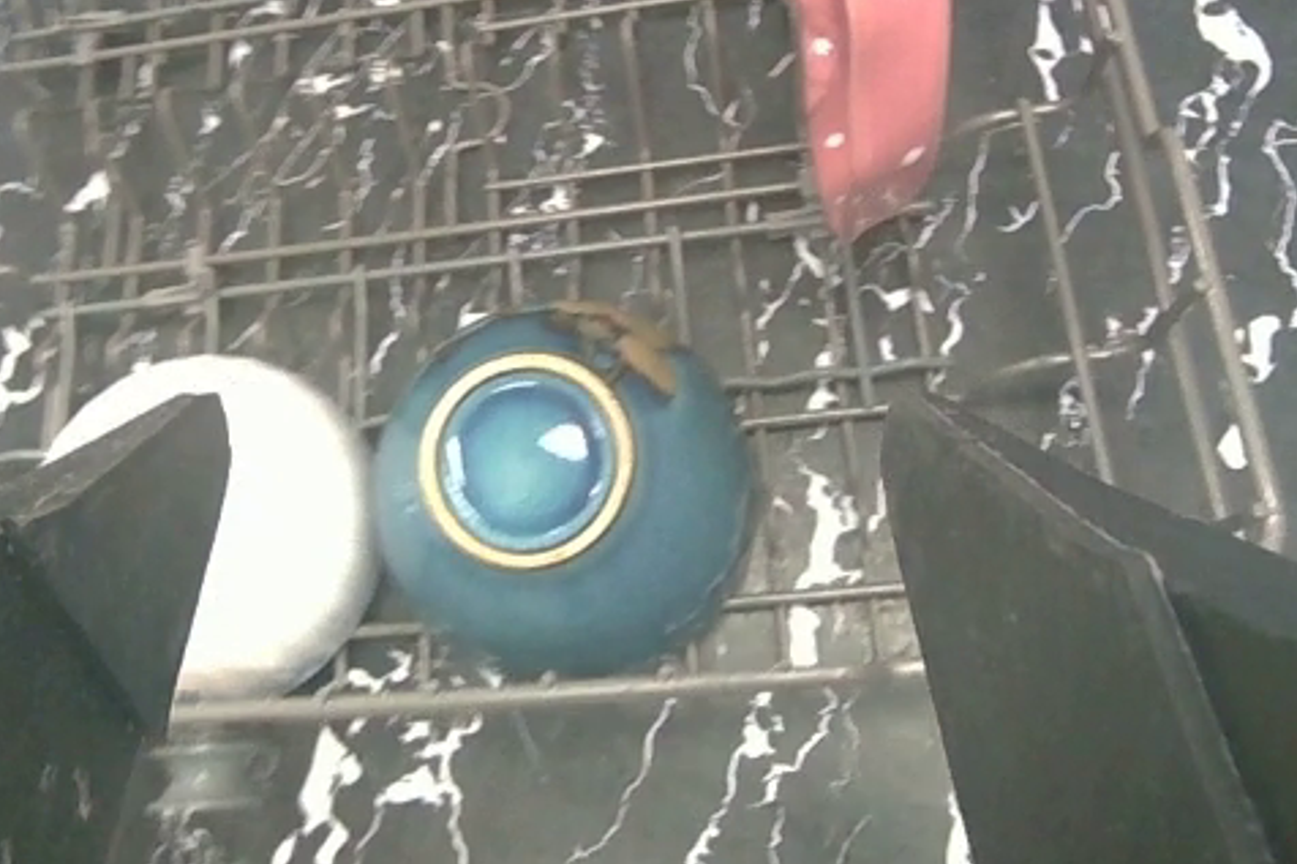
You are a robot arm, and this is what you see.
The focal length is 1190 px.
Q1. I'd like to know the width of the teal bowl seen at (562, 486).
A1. 112 mm.

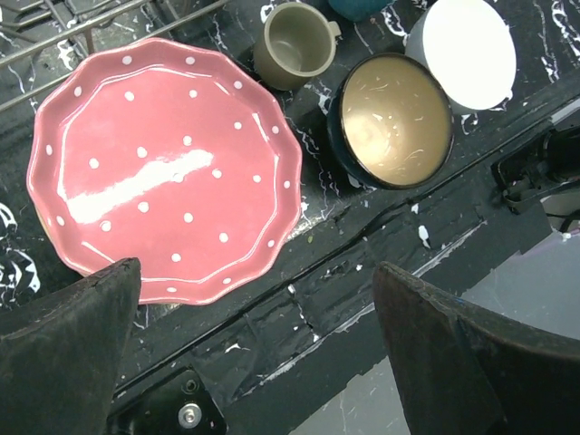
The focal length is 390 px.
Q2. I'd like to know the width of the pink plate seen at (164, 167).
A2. 193 mm.

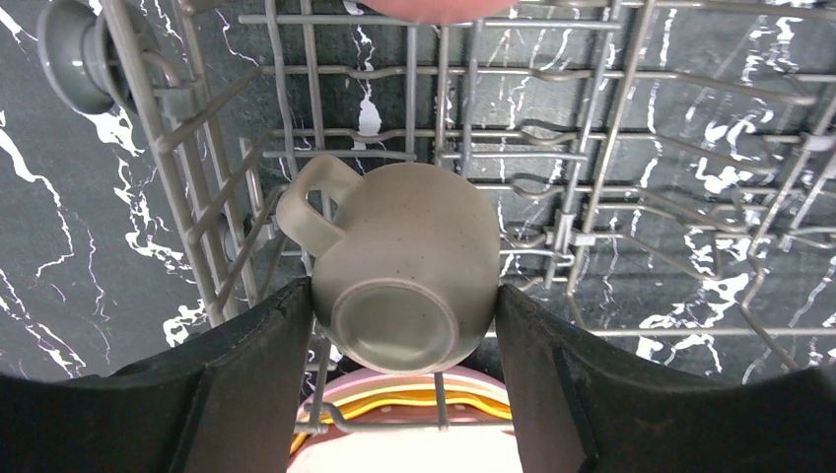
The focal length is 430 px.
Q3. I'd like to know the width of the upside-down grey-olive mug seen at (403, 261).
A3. 59 mm.

